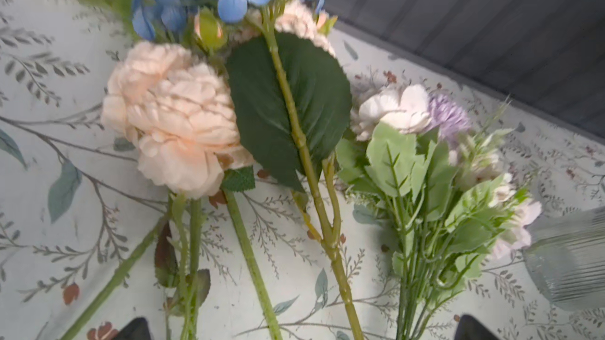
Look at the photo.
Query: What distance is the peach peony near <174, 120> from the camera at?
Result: Around 15.7 cm.
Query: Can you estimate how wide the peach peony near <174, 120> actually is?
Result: Around 6.0 cm.
